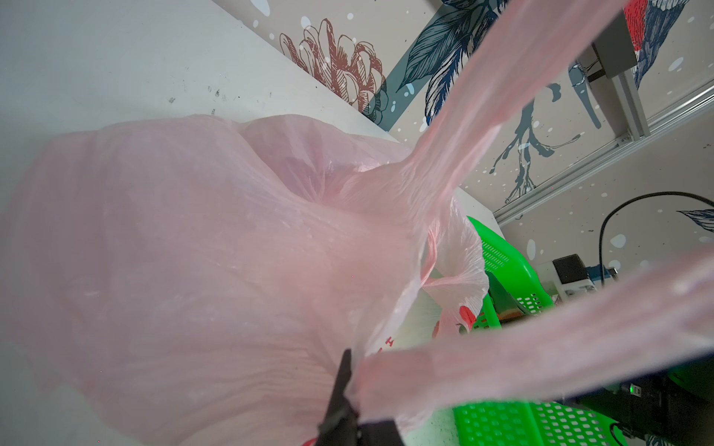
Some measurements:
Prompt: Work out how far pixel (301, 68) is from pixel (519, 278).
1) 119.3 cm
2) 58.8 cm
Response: 2) 58.8 cm

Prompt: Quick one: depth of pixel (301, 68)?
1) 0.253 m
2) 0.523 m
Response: 2) 0.523 m

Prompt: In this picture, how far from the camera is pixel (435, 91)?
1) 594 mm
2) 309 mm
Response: 1) 594 mm

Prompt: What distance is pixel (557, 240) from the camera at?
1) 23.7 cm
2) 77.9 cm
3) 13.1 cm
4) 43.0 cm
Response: 2) 77.9 cm

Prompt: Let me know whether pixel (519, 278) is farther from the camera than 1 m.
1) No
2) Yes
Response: 1) No

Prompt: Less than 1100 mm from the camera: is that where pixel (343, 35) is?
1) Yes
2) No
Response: 1) Yes

